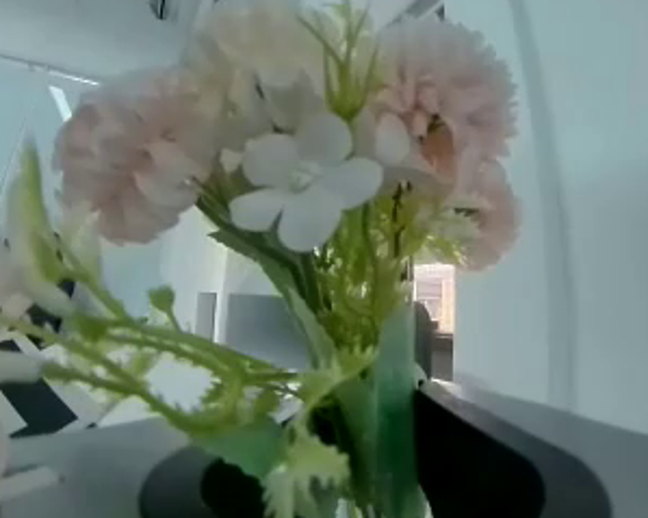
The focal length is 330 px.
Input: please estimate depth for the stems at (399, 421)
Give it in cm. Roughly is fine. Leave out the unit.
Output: 9
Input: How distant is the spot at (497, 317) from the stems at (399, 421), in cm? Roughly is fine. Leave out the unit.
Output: 21
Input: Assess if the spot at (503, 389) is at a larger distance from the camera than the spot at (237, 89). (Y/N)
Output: Y
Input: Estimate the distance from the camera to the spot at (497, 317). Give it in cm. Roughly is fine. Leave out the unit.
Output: 26
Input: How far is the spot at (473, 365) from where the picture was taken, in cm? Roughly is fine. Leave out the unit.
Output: 27
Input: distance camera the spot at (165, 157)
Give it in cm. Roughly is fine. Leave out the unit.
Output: 9
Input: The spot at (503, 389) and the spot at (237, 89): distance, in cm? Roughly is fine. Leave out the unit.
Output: 28
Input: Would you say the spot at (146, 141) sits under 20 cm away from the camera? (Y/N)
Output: Y
